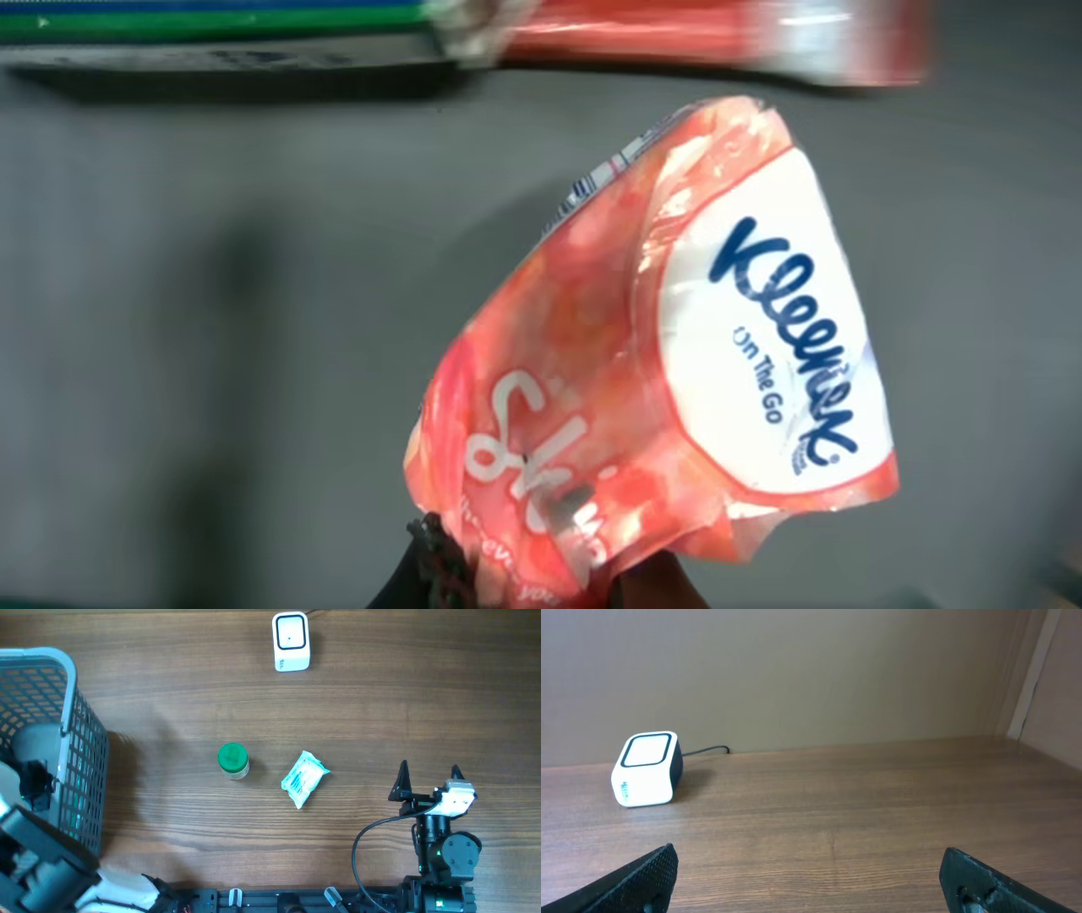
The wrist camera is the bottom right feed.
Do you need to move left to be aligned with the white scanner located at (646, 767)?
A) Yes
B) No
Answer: A
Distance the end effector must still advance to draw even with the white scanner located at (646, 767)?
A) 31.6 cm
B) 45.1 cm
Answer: A
